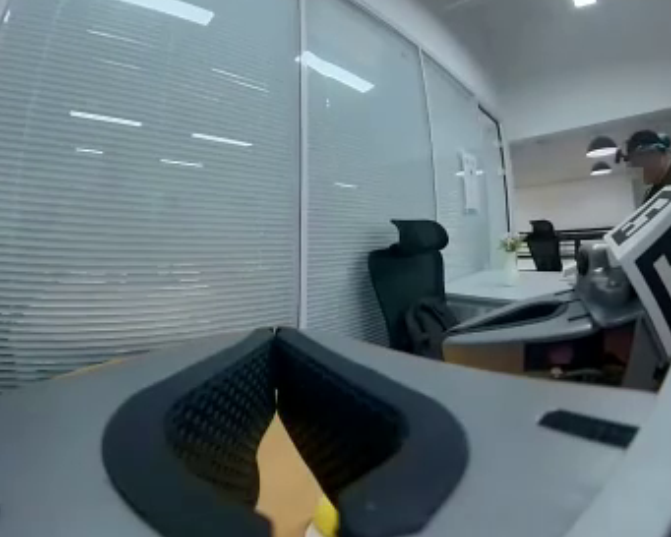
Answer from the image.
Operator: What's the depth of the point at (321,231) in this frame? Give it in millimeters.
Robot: 1167 millimeters.
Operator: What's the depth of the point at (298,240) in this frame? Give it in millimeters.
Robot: 1089 millimeters.
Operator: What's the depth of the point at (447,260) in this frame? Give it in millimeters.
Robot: 2000 millimeters.
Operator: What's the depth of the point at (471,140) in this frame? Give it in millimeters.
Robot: 2350 millimeters.
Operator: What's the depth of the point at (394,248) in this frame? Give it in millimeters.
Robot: 1299 millimeters.
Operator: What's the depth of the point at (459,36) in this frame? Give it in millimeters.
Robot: 2327 millimeters.
